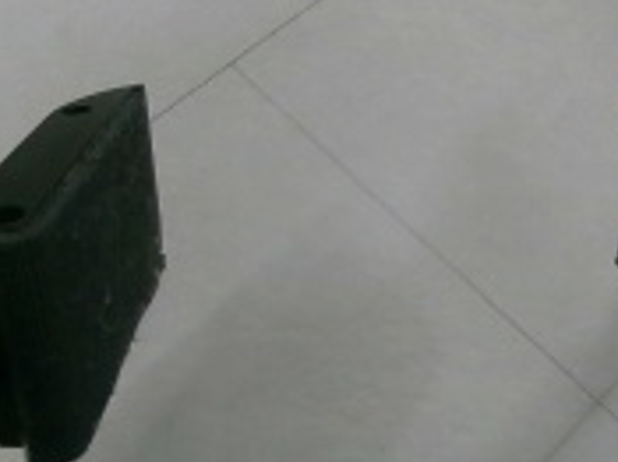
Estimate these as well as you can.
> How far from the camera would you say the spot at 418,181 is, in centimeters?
I'd estimate 14.1 cm.
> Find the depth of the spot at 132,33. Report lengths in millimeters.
Its depth is about 158 mm.
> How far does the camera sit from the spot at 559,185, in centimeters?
The depth is 14.0 cm.
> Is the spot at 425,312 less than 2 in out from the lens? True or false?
False
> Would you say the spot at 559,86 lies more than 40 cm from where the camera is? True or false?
False
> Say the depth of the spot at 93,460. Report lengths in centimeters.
Estimated at 12.2 cm.
